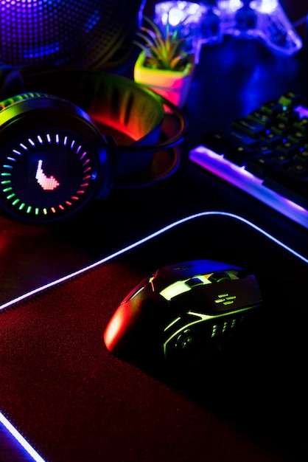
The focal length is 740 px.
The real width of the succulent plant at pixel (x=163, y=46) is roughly 7 cm.
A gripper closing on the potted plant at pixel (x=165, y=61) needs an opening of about 7 cm.
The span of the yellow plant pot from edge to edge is 6 cm.
